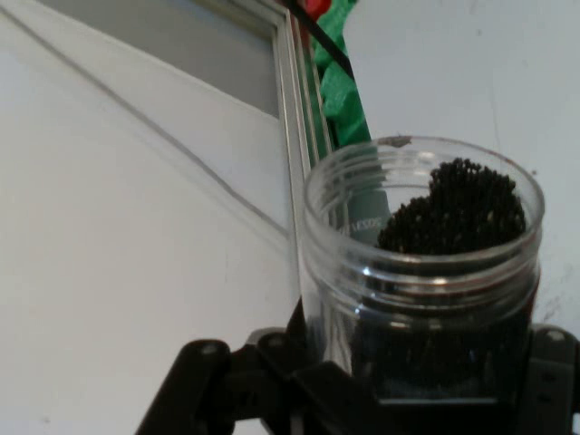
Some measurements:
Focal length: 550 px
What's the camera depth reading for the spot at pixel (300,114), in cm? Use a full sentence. The z-distance from the camera to the spot at pixel (300,114) is 86.0cm.
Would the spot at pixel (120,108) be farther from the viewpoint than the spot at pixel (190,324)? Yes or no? Yes.
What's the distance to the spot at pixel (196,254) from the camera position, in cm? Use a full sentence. The spot at pixel (196,254) has a depth from the camera of 66.5cm.
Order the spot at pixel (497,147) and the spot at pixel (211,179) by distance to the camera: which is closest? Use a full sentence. Between the spot at pixel (211,179) and the spot at pixel (497,147), the nearer to the camera turns out to be the spot at pixel (497,147).
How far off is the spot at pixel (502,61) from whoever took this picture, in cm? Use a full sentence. From the viewpoint of this photo, the spot at pixel (502,61) is 49.6cm away.
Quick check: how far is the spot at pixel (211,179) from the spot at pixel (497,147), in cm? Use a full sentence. In the real scene, the spot at pixel (211,179) and the spot at pixel (497,147) are separated by 40.8cm, point to point.
